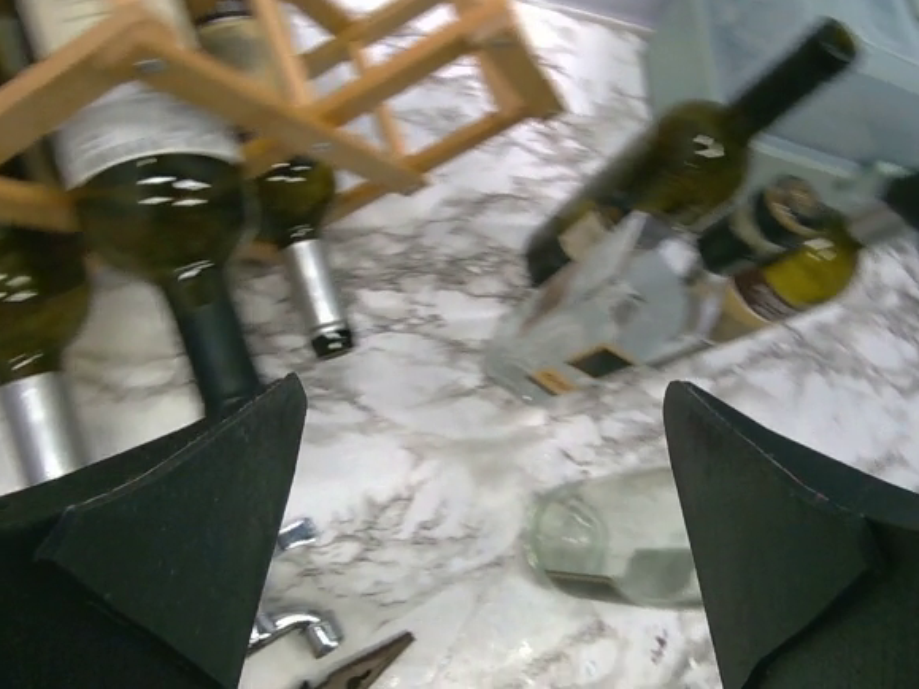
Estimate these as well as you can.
[request] If the gripper picked up the wine bottle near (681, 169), would it bring it closer to the camera or farther from the camera to place it at the light-brown wooden lattice wine rack near (130, 46)?
[reply] Closer.
[request] which direction does the light-brown wooden lattice wine rack near (130, 46) need to be dragged to reach the wine bottle, right or left?
[reply] Right.
